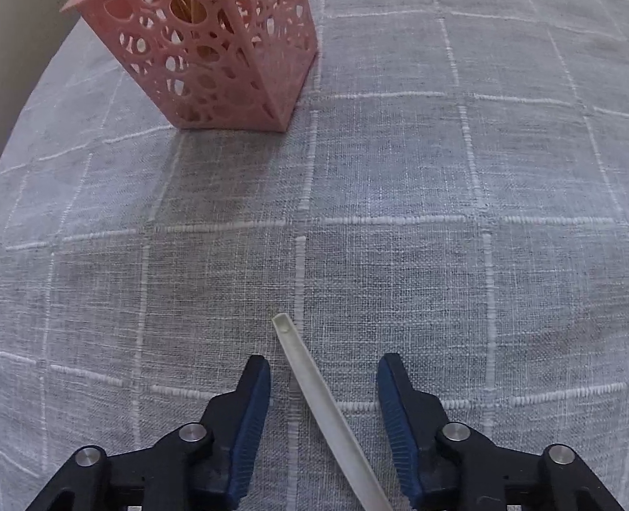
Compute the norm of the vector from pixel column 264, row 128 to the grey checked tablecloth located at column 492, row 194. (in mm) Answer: 100 mm
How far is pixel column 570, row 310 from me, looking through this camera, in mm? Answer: 100 mm
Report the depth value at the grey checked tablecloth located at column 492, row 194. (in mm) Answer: 118 mm
